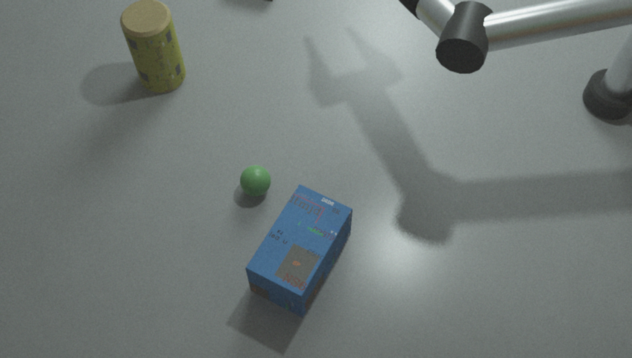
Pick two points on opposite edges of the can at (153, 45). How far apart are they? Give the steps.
Physical span: about 6.3 cm
Edges: (131, 53), (176, 38)
Span in pixels = sqrt((176 - 131)^2 + (53 - 38)^2) = 47 px
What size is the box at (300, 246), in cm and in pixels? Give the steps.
Physical span: about 13.7 cm
Edges: (270, 300), (328, 197)
Span in pixels = sqrt((328 - 270)^2 + (300 - 197)^2) = 118 px
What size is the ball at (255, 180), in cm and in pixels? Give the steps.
Physical span: about 3.8 cm
Edges: (255, 165), (255, 195)
Span in pixels = 195 - 165 = 30 px
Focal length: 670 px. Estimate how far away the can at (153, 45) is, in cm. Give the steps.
Depth = focal length * physical span / span in pixels = 670 * 6.3 / 47 = 89.8 cm
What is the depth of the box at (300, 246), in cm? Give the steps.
Depth = focal length * physical span / span in pixels = 670 * 13.7 / 118 = 77.8 cm
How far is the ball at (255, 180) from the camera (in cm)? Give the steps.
Depth = focal length * physical span / span in pixels = 670 * 3.8 / 30 = 84.9 cm
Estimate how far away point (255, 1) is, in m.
1.051
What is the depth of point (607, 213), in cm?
85.5
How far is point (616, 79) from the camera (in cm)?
88.2
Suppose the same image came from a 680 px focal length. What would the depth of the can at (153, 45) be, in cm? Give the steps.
Depth = focal length * physical span / span in pixels = 680 * 6.3 / 47 = 91.1 cm
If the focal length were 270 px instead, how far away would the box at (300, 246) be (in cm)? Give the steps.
Depth = focal length * physical span / span in pixels = 270 * 13.7 / 118 = 31.3 cm
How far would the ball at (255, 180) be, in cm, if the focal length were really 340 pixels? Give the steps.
Depth = focal length * physical span / span in pixels = 340 * 3.8 / 30 = 43.1 cm
